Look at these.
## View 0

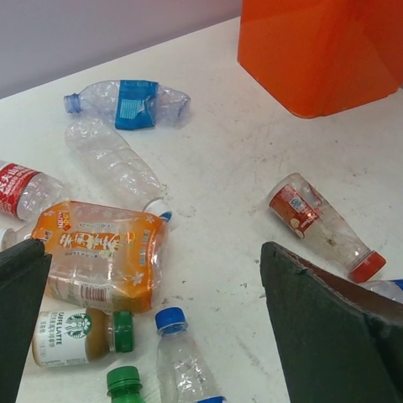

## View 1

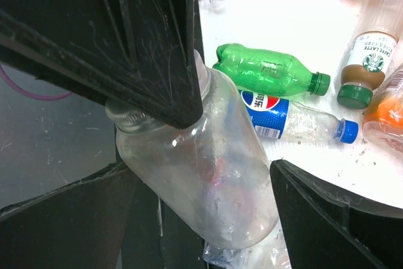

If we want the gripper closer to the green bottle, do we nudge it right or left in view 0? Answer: Left
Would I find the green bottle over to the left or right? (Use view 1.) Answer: Right
